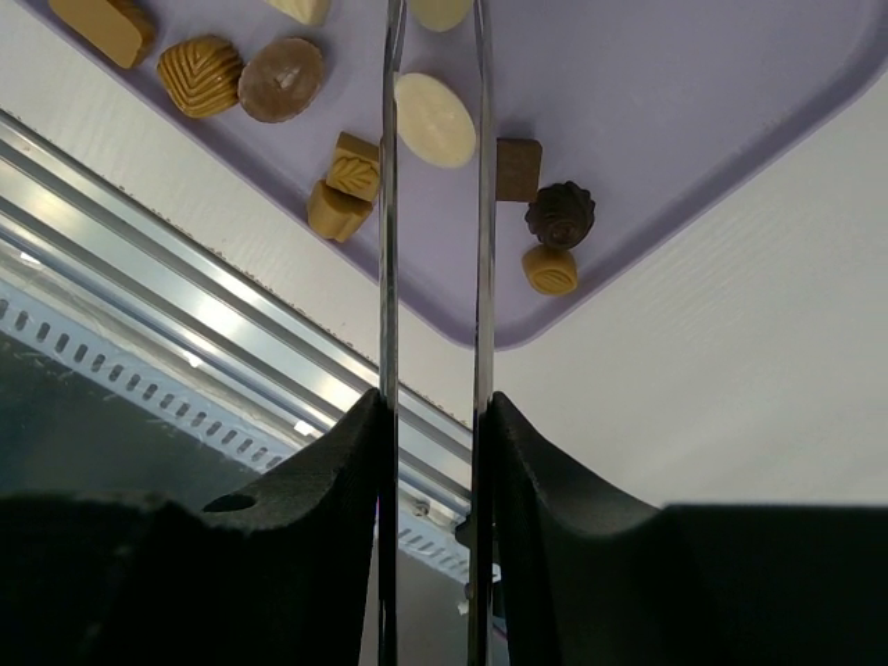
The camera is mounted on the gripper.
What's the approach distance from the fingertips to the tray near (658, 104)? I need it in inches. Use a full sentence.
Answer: Along the tool axis, the tray near (658, 104) sits beyond the tool tip by 4.9 inches.
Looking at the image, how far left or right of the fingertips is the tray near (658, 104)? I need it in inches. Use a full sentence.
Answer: The lateral move that lines the hand up with the tray near (658, 104) is 3.4 inches right.
